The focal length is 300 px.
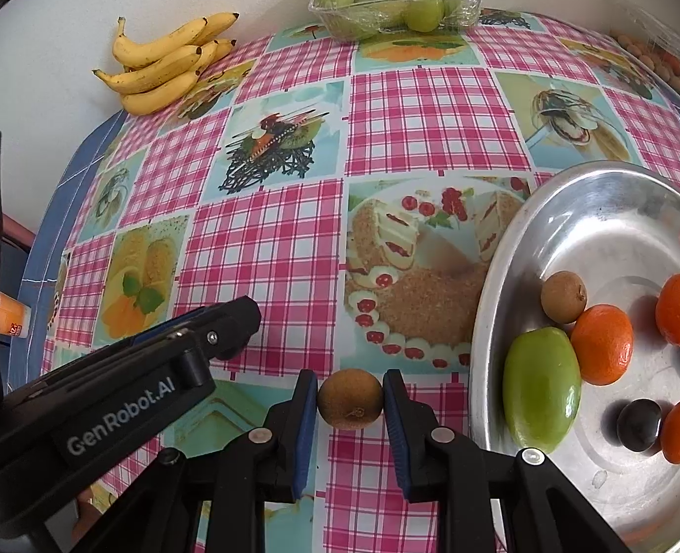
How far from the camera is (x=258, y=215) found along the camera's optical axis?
19.6 cm

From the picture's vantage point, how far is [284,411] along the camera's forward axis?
0.088m

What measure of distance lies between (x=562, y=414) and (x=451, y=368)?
0.192 feet

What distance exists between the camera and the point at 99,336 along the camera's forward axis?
0.211 metres

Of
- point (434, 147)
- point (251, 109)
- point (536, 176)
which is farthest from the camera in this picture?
point (251, 109)

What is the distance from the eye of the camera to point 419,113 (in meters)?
0.192

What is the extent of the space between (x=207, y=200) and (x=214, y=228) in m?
0.033

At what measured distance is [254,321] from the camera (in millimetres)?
139

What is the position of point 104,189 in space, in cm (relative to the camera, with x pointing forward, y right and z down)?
(30.4, -31.4, -12.4)

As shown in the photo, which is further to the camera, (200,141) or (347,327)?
(200,141)

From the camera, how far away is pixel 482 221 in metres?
0.153

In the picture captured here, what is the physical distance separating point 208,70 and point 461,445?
0.497 meters

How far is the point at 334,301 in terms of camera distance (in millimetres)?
161

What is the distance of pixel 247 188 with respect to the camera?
209 millimetres

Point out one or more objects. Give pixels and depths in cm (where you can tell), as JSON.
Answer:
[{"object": "green mango", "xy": [540, 387], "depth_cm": 9.2}, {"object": "steel tray", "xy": [610, 198]}, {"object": "brown kiwi", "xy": [349, 398], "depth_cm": 10.5}]

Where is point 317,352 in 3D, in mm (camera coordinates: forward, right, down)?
(153, -12, 39)

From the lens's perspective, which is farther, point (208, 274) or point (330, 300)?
point (208, 274)

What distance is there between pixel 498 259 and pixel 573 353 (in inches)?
2.03
